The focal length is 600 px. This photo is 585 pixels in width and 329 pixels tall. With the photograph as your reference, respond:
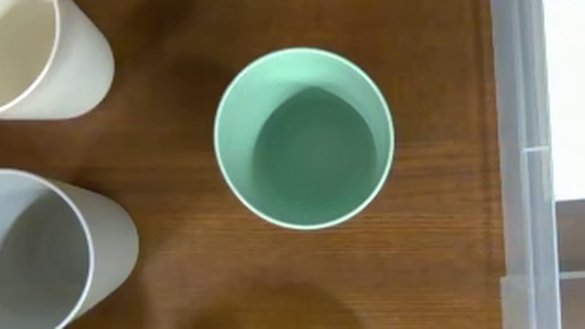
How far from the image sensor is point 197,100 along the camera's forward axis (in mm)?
355

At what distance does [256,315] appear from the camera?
13.52 inches

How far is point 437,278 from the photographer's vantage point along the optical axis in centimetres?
33.1

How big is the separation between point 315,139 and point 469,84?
0.094 m

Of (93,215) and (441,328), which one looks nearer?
(93,215)

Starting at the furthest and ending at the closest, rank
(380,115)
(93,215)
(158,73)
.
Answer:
(158,73) → (93,215) → (380,115)

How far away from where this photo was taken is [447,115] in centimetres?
33.6

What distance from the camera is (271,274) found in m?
0.344

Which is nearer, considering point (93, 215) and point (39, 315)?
point (93, 215)

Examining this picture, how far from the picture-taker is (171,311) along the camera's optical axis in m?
0.350

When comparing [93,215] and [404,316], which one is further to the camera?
[404,316]

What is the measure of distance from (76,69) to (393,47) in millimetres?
164

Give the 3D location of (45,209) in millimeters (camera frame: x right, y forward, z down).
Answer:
(-129, 347, 24)

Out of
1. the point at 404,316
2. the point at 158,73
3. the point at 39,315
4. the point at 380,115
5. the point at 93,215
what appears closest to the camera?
the point at 380,115

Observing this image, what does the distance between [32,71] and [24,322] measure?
0.141 metres

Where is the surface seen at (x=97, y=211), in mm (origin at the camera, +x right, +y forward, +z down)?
(-90, 302, 22)

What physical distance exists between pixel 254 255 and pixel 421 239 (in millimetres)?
94

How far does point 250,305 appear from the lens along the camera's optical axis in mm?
344

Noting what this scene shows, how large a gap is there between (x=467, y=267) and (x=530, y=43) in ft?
0.524

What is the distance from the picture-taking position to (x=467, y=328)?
12.89 inches

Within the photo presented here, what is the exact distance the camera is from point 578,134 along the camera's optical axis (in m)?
0.321

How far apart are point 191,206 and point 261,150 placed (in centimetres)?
5.5

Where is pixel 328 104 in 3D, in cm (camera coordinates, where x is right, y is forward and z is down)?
(2.1, 33.1, -3.3)
